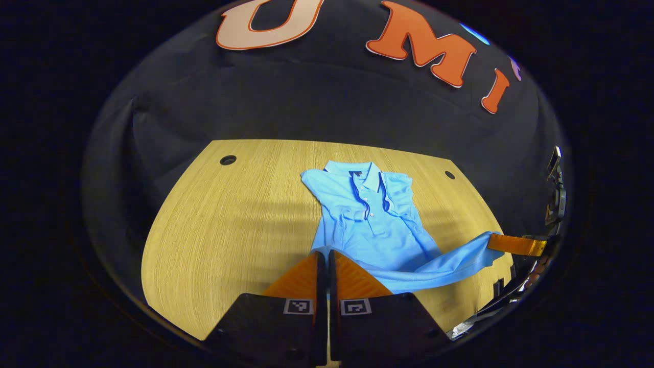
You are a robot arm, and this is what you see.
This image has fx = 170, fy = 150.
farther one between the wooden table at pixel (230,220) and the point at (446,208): The point at (446,208).
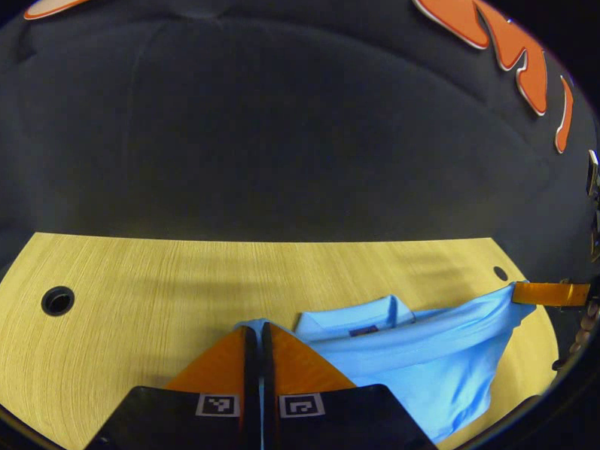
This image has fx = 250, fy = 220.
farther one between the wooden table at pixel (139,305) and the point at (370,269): The point at (370,269).
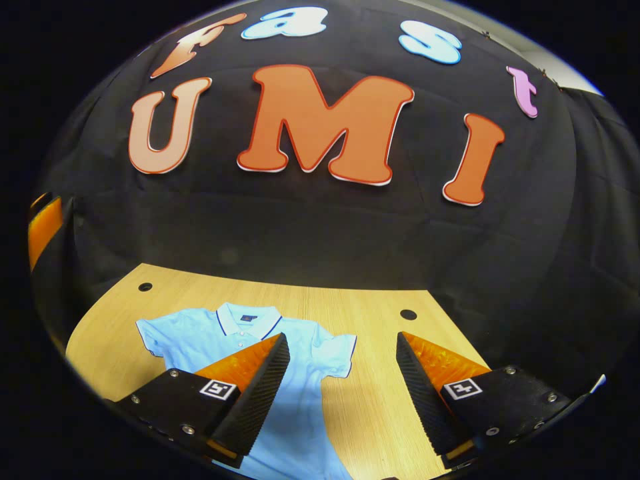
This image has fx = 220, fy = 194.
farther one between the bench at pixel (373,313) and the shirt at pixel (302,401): The bench.
